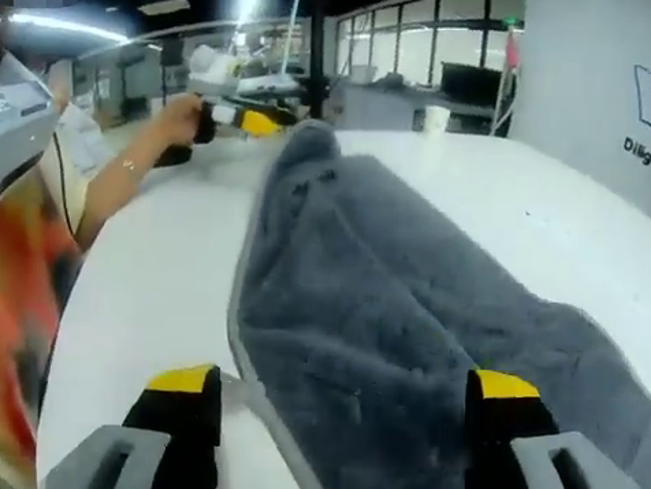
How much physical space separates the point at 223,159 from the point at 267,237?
303mm

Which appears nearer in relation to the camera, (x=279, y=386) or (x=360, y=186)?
(x=279, y=386)

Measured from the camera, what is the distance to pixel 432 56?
3562mm

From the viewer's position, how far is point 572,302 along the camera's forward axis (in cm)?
21.1

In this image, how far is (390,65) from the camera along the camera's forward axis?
4.51m

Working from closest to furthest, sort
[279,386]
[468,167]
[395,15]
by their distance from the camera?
[279,386], [468,167], [395,15]

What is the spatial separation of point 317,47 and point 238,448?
79.3 centimetres

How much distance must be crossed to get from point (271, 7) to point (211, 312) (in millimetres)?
6220

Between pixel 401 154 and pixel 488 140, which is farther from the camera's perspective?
pixel 488 140

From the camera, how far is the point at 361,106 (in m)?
2.55

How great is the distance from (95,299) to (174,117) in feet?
0.99

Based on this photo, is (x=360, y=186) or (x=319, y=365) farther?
(x=360, y=186)

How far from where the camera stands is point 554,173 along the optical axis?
59.6 centimetres

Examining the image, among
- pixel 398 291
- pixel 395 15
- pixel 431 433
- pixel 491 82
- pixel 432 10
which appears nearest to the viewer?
pixel 431 433

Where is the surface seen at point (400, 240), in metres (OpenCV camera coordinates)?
(0.075, -0.004, 0.286)

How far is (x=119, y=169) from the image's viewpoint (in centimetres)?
34.6

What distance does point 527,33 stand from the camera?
1589 millimetres

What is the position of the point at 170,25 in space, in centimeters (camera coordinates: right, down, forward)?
(-313.8, -431.9, 389.5)

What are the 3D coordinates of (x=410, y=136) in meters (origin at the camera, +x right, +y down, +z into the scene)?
(0.227, -0.288, 0.712)

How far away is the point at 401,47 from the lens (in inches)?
161.78

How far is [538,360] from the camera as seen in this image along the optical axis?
15.8 cm

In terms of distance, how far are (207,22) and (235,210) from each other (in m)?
6.20

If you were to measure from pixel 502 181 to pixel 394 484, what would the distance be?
53.7 centimetres
